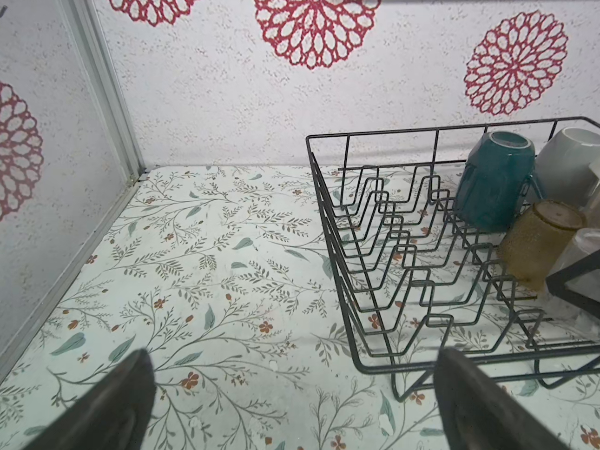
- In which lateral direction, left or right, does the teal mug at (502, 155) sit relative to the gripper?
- right
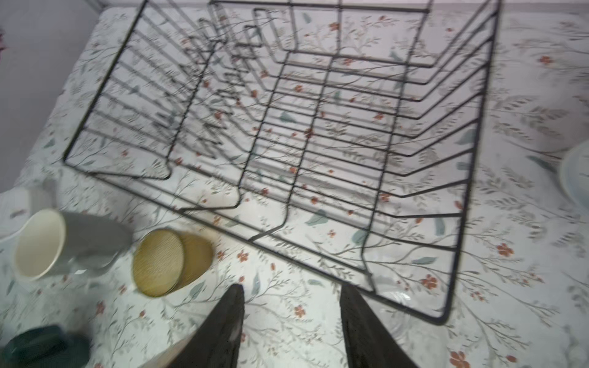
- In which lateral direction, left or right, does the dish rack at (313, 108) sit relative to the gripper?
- right
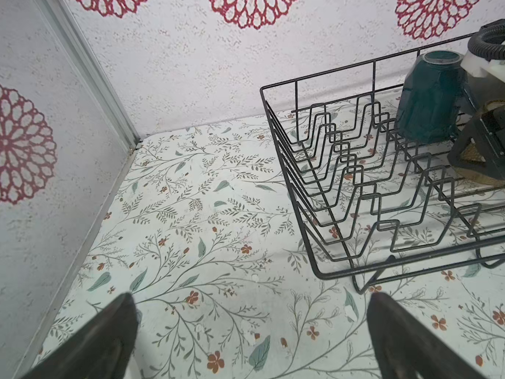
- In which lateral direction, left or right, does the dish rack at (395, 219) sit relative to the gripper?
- right
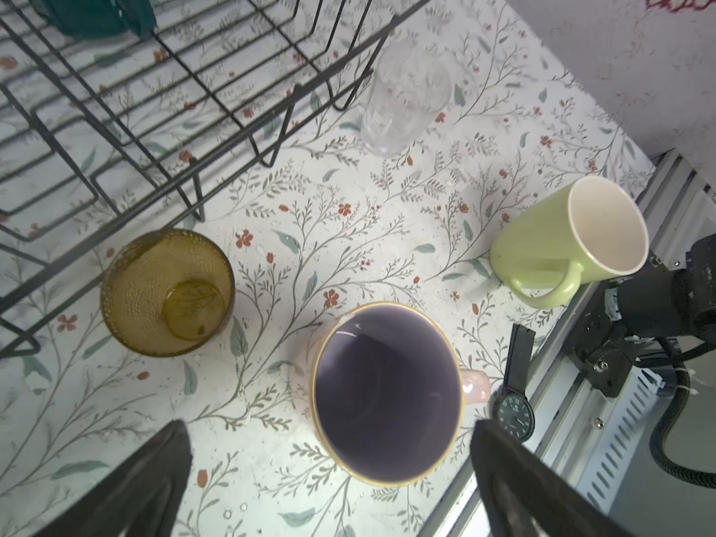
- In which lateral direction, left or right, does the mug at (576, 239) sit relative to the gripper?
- right
